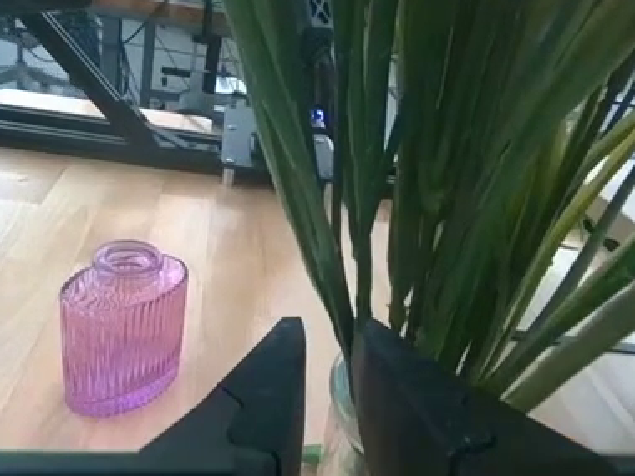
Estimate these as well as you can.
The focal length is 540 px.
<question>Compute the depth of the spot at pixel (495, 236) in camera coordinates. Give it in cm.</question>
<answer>11.6</answer>
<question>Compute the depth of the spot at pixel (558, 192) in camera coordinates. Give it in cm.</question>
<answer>11.6</answer>
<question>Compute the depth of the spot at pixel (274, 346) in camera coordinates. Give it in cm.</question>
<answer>8.7</answer>
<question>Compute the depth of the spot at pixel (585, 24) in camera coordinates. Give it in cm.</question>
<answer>9.9</answer>
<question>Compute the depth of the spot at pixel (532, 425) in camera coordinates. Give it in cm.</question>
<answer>6.5</answer>
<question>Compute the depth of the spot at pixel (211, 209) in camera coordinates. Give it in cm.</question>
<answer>48.6</answer>
